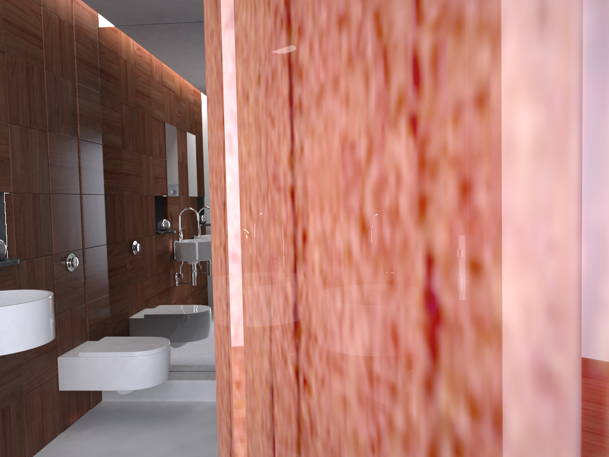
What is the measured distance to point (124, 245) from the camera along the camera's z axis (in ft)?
11.0

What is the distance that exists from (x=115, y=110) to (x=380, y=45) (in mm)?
3383

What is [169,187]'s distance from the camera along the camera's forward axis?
332cm

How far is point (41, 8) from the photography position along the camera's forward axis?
2693 millimetres

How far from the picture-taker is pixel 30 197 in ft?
8.42

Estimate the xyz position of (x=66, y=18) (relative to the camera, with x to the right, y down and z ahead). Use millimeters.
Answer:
(-1323, -1171, 2937)

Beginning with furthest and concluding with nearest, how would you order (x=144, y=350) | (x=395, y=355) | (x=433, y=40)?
(x=144, y=350) > (x=395, y=355) > (x=433, y=40)

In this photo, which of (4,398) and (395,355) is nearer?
(395,355)

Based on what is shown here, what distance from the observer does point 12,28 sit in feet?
8.05

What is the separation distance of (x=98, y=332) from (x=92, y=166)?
1.02 m

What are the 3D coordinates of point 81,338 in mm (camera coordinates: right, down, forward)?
(-1281, 630, 3026)

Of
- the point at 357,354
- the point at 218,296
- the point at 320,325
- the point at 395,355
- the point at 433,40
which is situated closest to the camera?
the point at 433,40

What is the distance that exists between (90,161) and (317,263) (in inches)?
125

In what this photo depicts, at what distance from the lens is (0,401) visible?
2.31 m

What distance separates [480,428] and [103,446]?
2868 mm

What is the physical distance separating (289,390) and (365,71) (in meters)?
0.23

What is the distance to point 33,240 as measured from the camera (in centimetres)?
258

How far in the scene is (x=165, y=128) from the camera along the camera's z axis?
130 inches

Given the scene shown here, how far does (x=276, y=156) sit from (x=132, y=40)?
3.29 metres

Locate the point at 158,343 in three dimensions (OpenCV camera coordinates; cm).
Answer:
(-80, 63, 291)

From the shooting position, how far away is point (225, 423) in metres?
0.56

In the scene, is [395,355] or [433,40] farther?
[395,355]

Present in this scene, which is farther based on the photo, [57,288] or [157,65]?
[157,65]
